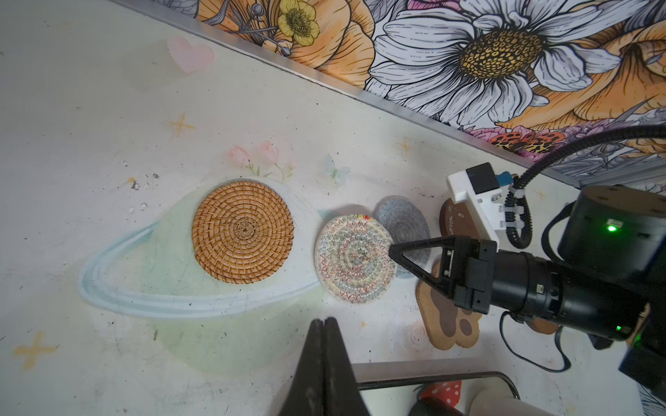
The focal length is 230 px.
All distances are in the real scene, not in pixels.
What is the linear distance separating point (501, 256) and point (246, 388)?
0.28 meters

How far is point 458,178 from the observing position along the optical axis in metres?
0.27

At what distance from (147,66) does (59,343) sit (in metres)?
0.27

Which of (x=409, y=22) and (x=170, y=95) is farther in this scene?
(x=409, y=22)

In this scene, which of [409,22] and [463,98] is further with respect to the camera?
[463,98]

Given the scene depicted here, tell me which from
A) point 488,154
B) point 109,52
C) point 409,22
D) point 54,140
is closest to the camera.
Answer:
point 54,140

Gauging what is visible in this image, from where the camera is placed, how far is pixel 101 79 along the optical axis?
249 millimetres

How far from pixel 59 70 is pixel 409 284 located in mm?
463

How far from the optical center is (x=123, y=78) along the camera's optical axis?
257mm

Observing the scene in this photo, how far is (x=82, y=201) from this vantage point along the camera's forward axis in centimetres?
21.7

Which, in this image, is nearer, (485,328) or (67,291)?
(67,291)

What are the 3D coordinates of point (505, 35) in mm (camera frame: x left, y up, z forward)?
(-244, 206, 313)

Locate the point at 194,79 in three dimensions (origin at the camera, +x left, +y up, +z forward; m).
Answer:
(0.160, 0.139, 0.287)

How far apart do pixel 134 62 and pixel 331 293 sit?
13.25 inches

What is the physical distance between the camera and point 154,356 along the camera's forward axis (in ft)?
0.68

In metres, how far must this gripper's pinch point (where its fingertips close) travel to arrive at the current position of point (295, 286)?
0.18

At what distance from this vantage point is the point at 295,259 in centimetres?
27.7

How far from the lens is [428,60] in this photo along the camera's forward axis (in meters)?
0.36

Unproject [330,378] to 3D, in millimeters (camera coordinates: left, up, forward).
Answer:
(-2, -46, 65)

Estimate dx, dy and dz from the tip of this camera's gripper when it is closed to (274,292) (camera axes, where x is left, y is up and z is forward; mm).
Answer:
(54, -44, 165)

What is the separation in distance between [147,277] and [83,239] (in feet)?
0.20

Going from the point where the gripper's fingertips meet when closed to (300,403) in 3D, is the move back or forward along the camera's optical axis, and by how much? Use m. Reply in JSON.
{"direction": "back", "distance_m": 0.036}

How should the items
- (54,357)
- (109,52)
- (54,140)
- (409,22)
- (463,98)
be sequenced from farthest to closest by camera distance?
(463,98) > (409,22) > (109,52) > (54,140) > (54,357)

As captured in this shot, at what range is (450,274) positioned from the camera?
9.81 inches

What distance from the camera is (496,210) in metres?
0.26

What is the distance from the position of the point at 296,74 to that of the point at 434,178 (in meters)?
0.28

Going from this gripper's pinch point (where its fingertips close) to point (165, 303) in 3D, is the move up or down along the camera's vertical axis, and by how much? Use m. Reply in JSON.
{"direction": "down", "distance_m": 0.040}
